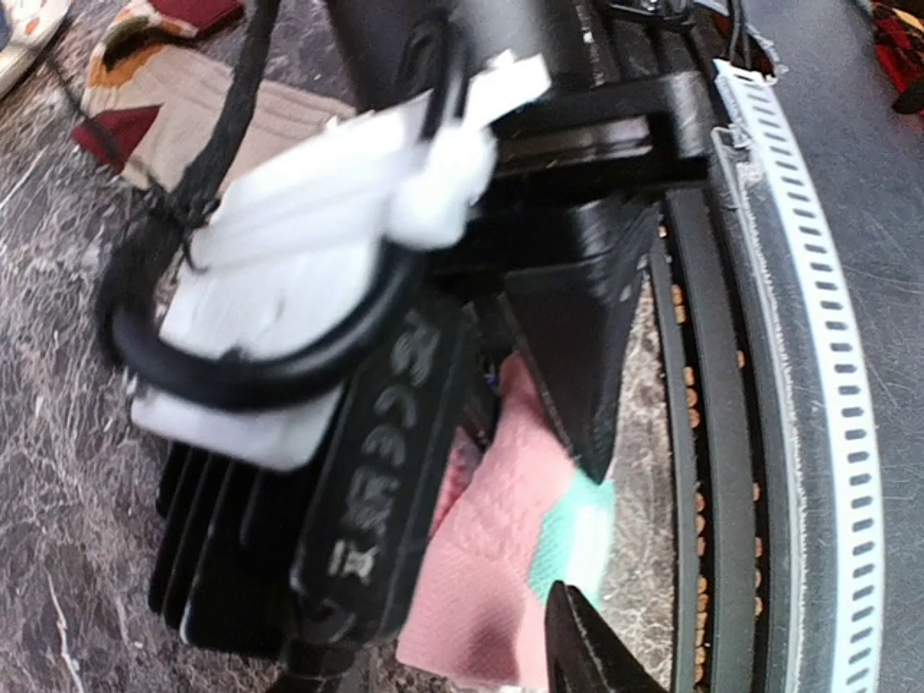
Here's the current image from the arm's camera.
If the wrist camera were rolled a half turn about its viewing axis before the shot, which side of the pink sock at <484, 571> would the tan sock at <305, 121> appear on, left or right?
right
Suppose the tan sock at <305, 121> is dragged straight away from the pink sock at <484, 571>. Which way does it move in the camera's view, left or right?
left
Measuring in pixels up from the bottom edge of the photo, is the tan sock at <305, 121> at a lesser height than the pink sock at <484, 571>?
no
